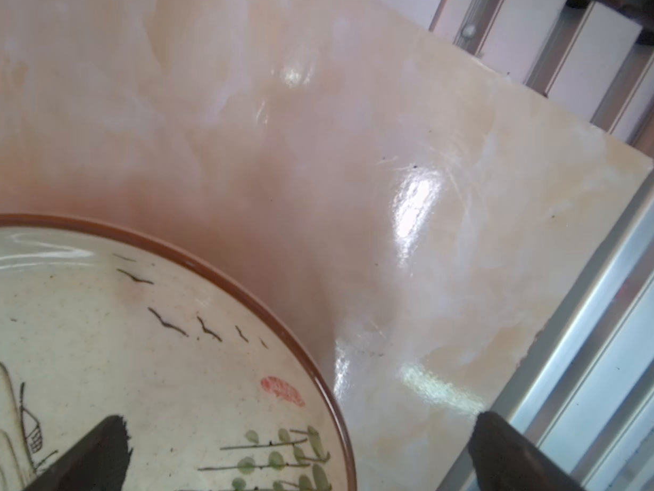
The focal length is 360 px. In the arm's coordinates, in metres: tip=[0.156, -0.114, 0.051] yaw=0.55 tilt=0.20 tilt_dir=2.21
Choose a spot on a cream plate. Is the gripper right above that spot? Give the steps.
Cream plate: pixel (1, 329)
Where the gripper would land: (295, 381)
Error right in the image ≈ -0.104 m
Error up in the image ≈ 0.009 m
Image right, in the arm's axes = (cos(yaw), sin(yaw)) = (cos(0.55), sin(0.55)) = (0.853, 0.523)
Image up, in the arm's axes = (-sin(yaw), cos(yaw)) = (-0.523, 0.853)
Move = error right × image right + error up × image up = -0.104 × (0.853, 0.523) + 0.009 × (-0.523, 0.853) = (-0.093, -0.047) m
Target = tip + move = (0.156, -0.114) + (-0.093, -0.047) = (0.063, -0.161) m
Distance to move = √((-0.093)² + (-0.047)²) = 0.104 m
Lined up (within 0.02 m)? 0.104 ≥ 0.02, so no
